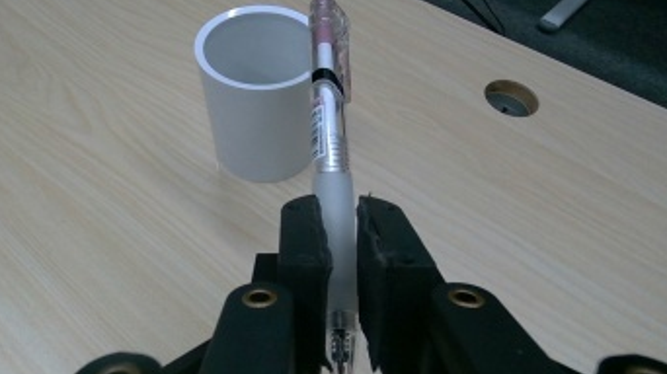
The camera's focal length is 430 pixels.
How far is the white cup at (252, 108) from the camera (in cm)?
30.1
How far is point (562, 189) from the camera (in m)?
0.33
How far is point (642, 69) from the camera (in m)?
1.38
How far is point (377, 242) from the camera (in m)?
0.09
